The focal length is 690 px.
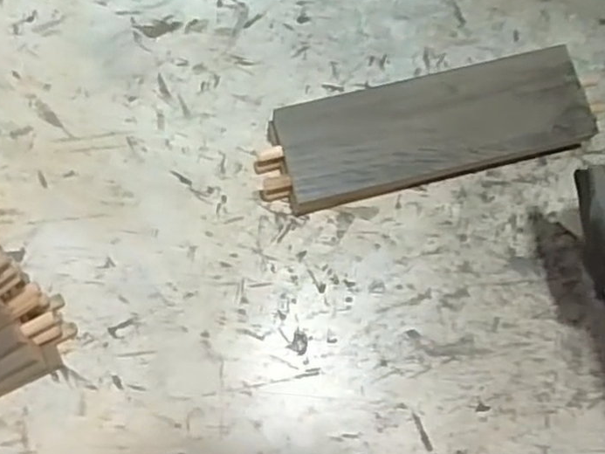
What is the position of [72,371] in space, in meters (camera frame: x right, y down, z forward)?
(-0.148, 0.092, 0.428)

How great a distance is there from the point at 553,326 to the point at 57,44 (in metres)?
0.392

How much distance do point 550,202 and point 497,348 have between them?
0.358 ft

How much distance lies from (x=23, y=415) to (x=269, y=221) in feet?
0.656

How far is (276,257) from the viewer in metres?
0.459

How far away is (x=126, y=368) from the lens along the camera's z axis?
0.431 metres

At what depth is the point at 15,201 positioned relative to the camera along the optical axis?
0.455 meters

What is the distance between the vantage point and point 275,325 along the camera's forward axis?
447 millimetres

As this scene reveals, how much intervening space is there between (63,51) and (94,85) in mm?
35

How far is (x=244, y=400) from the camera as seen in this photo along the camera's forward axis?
43.4cm

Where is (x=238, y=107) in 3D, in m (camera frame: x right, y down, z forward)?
(-0.047, -0.084, 0.486)

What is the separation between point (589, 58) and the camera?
1.716ft

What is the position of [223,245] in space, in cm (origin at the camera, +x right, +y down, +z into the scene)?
(-5.5, 1.3, 45.8)

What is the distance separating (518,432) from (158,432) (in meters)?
0.226

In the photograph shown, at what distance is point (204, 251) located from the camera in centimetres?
45.7

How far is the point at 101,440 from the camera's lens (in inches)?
16.44

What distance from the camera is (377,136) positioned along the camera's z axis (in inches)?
17.88
